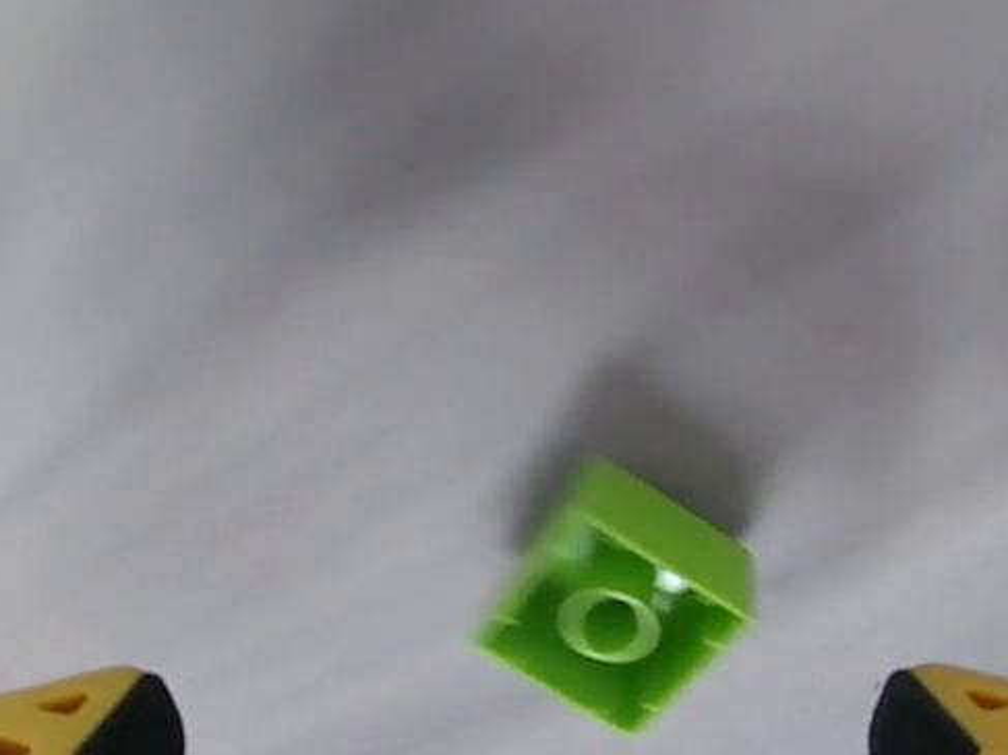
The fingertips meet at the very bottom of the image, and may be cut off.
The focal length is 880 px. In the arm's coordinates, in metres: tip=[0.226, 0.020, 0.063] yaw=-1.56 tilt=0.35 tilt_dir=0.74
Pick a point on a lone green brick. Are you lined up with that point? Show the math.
Lone green brick: pixel (619, 621)
Spot straight below the gripper: (613, 584)
Offset right in the image: about 0.001 m
Offset up in the image: about -0.008 m
Image right, in the arm's axes = (cos(yaw), sin(yaw)) = (cos(-1.56), sin(-1.56)) = (0.011, -1.000)
Image up, in the arm's axes = (-sin(yaw), cos(yaw)) = (1.000, 0.011)
Move = offset right * image right + offset up * image up = 0.001 * (0.011, -1.000) + (-0.008) * (1.000, 0.011) = (-0.008, -0.001) m
New position = tip + move = (0.226, 0.020) + (-0.008, -0.001) = (0.218, 0.019) m
Distance to move = sqrt((-0.008)^2 + (-0.001)^2) = 0.008 m
Lined up (within 0.02 m)? 0.008 < 0.02, so yes
